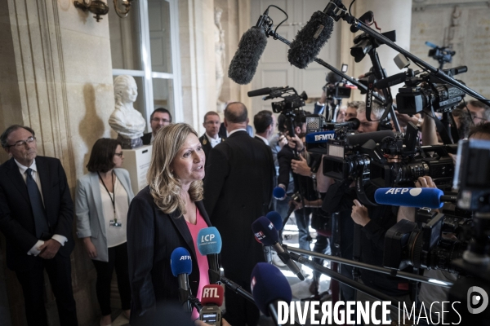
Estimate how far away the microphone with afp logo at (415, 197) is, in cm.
106.6
